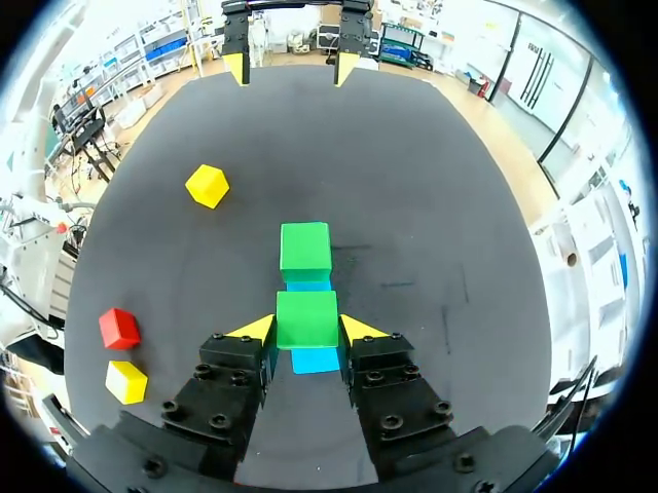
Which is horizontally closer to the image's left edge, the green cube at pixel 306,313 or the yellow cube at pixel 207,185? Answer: the yellow cube
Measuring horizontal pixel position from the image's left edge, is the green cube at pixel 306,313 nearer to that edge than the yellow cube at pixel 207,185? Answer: no
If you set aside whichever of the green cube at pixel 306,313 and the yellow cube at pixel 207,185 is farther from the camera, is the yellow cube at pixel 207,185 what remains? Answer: no
